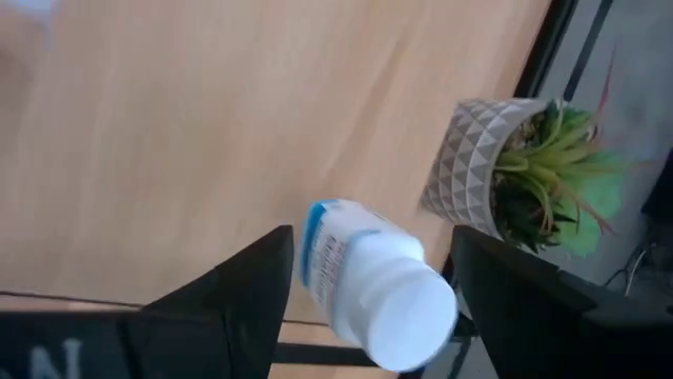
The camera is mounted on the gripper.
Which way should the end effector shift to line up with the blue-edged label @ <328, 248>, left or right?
left
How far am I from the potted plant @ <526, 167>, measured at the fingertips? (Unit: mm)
197
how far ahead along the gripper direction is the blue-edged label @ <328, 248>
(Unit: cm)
3.2
